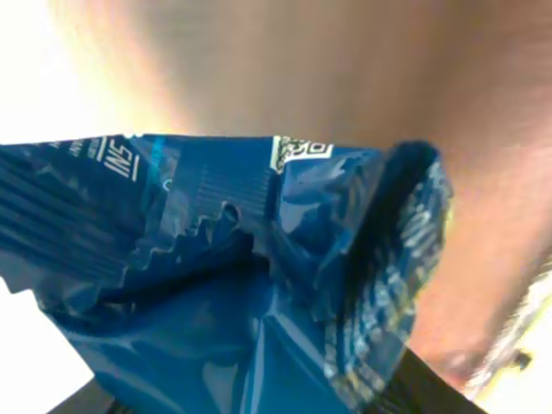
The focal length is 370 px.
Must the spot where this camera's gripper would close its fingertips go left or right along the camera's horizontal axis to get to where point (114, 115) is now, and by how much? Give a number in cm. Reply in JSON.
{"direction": "left", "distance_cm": 6.0}

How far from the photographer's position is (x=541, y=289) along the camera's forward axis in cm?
8.7

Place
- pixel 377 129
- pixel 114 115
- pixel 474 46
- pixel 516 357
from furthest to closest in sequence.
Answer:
1. pixel 114 115
2. pixel 516 357
3. pixel 377 129
4. pixel 474 46

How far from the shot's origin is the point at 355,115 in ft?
0.280

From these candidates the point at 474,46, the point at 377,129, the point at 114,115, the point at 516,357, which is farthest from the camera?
the point at 114,115

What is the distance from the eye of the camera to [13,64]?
0.151m

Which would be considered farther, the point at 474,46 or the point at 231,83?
the point at 231,83

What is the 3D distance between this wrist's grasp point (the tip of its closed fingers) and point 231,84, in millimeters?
68

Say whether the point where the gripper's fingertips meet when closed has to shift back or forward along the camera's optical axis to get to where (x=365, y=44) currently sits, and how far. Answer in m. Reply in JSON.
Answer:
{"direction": "back", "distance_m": 0.021}

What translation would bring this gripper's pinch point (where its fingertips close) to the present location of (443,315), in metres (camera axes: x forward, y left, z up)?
(0.017, -0.054, 0.002)

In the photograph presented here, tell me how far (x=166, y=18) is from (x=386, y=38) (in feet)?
0.199

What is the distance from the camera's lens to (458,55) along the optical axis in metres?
0.066

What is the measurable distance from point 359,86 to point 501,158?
0.031 meters

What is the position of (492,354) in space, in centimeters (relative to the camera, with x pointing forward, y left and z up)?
(11.0, -6.2, -4.3)

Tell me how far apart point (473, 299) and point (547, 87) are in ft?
0.194

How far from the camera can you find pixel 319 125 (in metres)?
0.093

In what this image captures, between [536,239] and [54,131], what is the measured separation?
0.192m

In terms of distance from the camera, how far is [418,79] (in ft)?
0.238

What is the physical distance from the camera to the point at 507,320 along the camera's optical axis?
0.323 feet

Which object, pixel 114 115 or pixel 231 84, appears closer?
pixel 231 84

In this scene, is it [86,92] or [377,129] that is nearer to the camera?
[377,129]

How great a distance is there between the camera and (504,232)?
0.273 ft

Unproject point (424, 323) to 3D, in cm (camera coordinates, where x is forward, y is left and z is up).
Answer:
(11.9, -4.7, -3.7)

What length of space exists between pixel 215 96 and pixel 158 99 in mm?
28

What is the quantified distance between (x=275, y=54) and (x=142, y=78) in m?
0.056

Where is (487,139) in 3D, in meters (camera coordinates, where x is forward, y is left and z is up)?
(0.073, -0.040, 0.013)

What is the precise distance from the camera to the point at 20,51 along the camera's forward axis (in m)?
0.151
